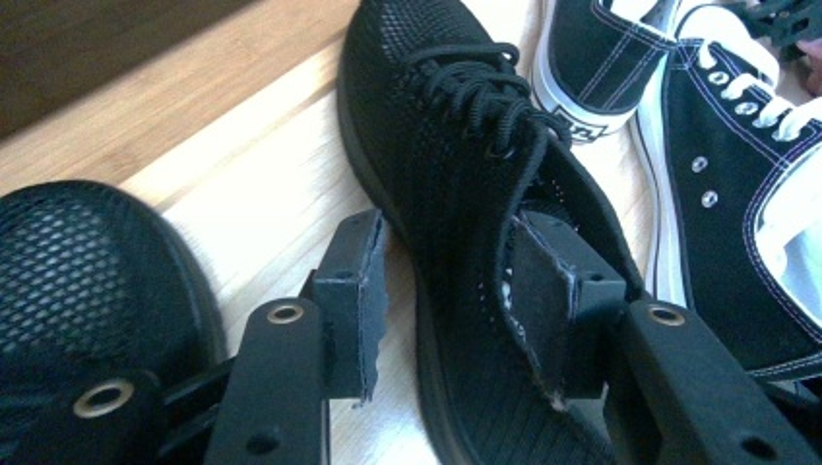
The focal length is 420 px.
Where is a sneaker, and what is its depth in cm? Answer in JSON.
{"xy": [603, 47], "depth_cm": 22.7}
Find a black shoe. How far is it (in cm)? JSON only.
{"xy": [107, 301], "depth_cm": 13.9}
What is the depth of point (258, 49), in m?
0.251
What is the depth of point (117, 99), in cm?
22.3
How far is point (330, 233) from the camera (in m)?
0.221
